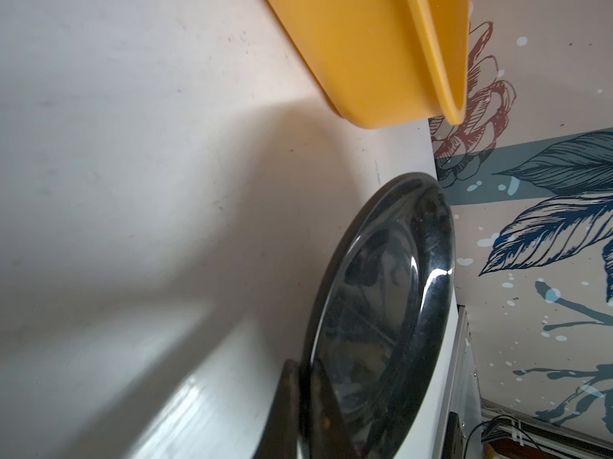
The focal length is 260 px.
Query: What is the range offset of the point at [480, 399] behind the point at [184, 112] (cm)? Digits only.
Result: 53.5
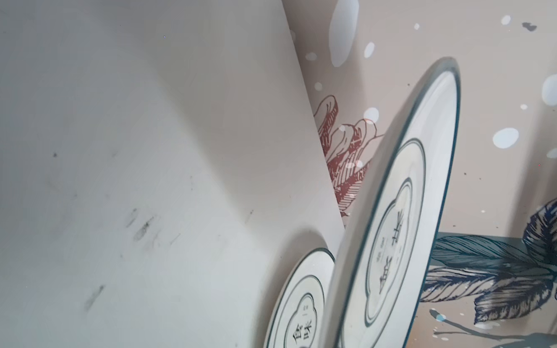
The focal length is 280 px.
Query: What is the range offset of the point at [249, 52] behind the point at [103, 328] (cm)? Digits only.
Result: 8.9
